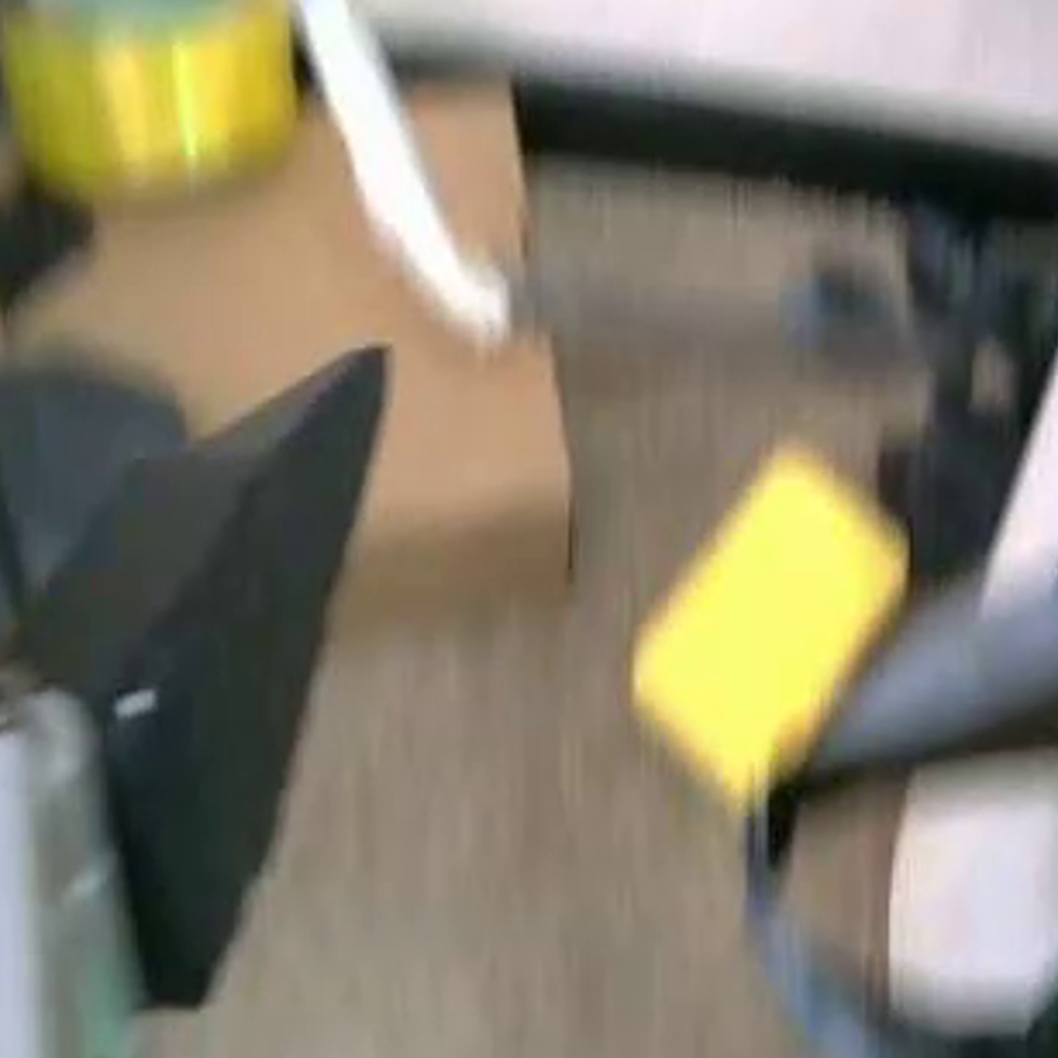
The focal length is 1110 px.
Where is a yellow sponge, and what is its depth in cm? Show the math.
Position in the image: (749, 653)
Endpoints: (675, 750), (864, 500)
Size in pixels = sqrt((864 - 675)^2 + (750 - 500)^2) = 313 px
Actual size ≈ 11.9 cm
Distance from the camera = focal length * actual size / size in pixels = 1110 * 11.9 / 313 = 42.2 cm
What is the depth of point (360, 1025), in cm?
37.6
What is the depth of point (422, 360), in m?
0.44
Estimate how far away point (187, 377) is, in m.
0.43
